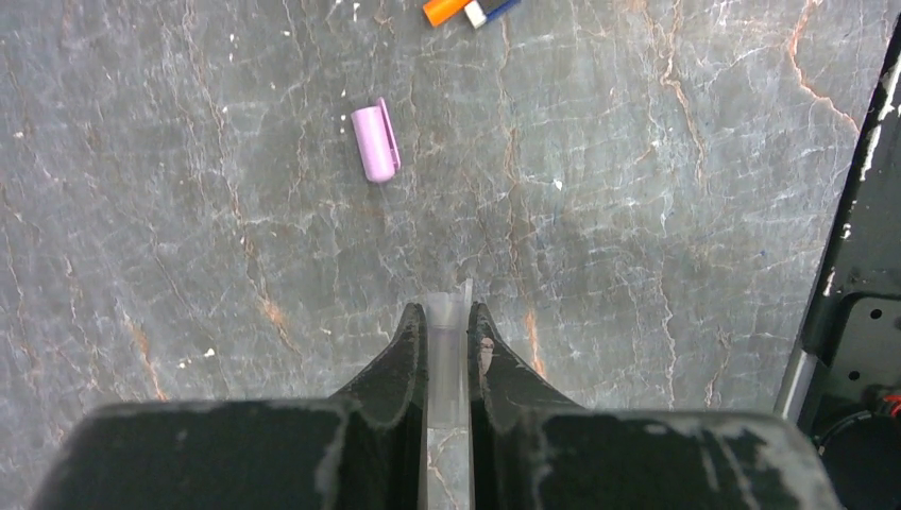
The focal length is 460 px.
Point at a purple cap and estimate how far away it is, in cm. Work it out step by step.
Location: (370, 119)
Edges: (367, 107), (386, 181)
Apparent size = sqrt((386 - 367)^2 + (181 - 107)^2) = 76 px
Physical size: about 4.0 cm
Distance from the camera = focal length * physical size / apparent size = 460 * 4.0 / 76 = 24.2 cm
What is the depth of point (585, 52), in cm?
25.1
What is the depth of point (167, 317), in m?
0.308
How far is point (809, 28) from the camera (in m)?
0.241
